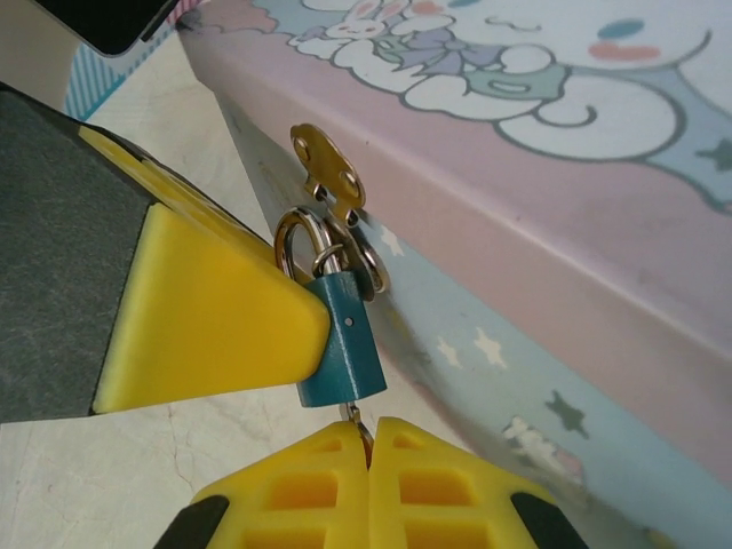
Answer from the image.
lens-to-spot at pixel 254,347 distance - 0.080 m
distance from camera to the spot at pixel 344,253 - 0.097 m
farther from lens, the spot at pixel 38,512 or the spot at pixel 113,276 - the spot at pixel 38,512
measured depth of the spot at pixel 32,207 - 0.066 m
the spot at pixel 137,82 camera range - 0.473 m
